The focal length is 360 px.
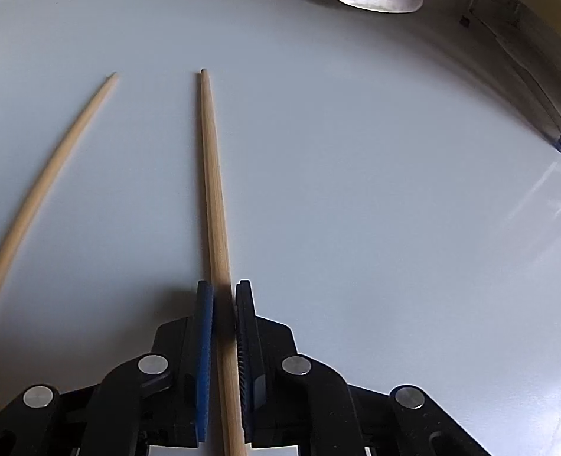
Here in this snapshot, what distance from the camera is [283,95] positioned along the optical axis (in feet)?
0.661

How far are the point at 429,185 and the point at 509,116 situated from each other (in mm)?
140

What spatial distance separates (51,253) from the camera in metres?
0.126

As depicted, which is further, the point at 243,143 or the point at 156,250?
the point at 243,143

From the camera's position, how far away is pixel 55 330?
0.110m

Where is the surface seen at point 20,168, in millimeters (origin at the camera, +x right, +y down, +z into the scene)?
(-128, -29, 145)

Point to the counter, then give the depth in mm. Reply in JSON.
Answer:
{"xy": [397, 192], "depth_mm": 172}

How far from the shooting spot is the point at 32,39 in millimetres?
217

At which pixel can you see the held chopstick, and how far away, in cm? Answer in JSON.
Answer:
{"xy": [217, 221], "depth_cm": 14.6}

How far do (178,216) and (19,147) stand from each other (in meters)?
0.102

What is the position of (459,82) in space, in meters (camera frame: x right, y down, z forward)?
(0.148, -0.112, 0.251)

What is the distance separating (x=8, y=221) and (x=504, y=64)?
0.433 m

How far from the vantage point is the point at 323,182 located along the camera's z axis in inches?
6.62

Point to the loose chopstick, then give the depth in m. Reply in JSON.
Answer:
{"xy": [15, 233], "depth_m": 0.126}

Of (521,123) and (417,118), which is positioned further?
(521,123)

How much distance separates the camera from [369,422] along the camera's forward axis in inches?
2.74

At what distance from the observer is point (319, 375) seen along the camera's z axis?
0.253 ft

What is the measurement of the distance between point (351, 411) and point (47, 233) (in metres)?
0.134

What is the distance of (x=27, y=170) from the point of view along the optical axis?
0.146 meters

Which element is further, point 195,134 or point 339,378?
point 195,134
